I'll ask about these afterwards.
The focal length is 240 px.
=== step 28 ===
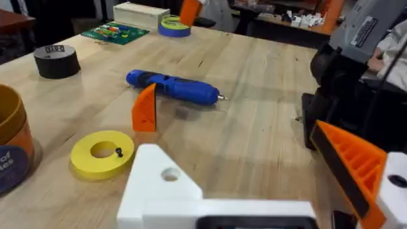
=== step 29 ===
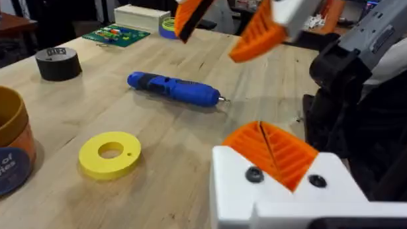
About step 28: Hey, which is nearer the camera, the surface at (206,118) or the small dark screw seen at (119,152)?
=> The small dark screw seen at (119,152)
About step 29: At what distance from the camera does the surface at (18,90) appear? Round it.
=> 50 centimeters
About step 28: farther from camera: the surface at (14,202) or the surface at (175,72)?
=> The surface at (175,72)
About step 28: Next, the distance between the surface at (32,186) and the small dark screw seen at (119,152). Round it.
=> 11 centimeters
